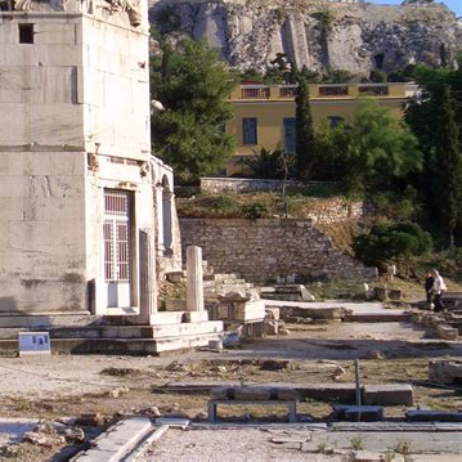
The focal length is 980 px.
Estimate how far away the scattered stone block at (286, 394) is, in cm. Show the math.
Endpoints: (276, 395), (299, 395)
True span ≈ 25.1 cm
Span in the image = 299 - 276 = 23 px
Depth = focal length · true span / span in the image = 980 · 25.1 / 23 = 1069.5 cm
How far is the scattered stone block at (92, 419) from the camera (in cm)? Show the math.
Endpoints: (76, 419), (105, 419)
True span ≈ 28.5 cm
Span in the image = 105 - 76 = 29 px
Depth = focal length · true span / span in the image = 980 · 28.5 / 29 = 963.1 cm
